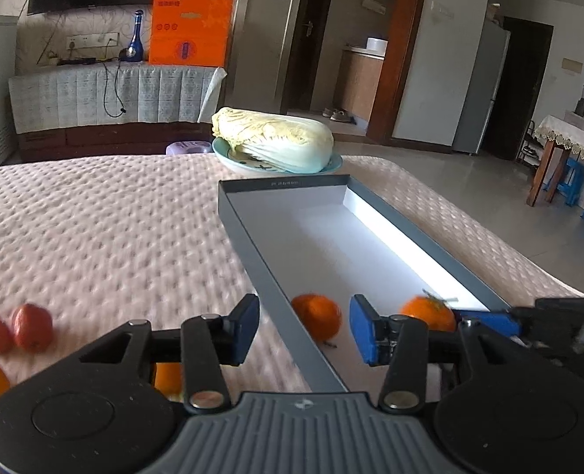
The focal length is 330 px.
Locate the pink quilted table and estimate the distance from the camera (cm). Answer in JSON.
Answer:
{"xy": [86, 222], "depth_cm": 31.3}

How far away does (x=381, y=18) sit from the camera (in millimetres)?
3077

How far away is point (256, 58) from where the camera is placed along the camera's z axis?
75.06 inches

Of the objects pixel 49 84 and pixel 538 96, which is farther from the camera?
pixel 538 96

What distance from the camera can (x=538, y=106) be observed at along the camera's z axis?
309.1 centimetres

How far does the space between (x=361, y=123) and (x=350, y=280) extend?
10.259 ft

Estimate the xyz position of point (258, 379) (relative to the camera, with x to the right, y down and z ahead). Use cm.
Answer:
(-2.2, 9.5, 20.3)

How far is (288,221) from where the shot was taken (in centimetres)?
37.5

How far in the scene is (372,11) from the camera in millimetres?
2996

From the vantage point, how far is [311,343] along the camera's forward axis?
185mm

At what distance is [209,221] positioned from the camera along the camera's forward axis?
1.182ft

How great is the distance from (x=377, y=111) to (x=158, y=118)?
6.182 feet

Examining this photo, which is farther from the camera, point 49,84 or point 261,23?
point 261,23

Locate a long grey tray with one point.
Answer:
(262, 253)

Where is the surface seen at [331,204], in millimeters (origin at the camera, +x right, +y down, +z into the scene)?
(52, -43, 430)

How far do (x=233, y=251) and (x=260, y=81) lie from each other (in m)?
2.00

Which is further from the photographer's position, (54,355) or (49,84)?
(49,84)

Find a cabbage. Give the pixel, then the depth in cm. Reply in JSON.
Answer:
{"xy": [273, 141], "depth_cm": 46.7}

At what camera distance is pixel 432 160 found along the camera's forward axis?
8.932 feet

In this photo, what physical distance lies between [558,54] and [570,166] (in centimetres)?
158.5
